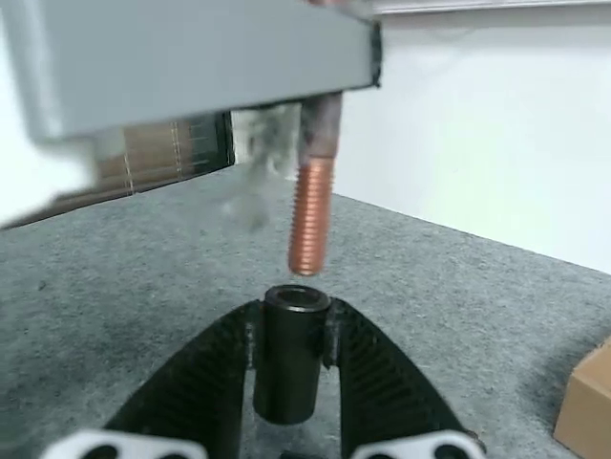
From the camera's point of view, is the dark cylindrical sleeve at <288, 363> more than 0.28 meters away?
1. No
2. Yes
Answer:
1
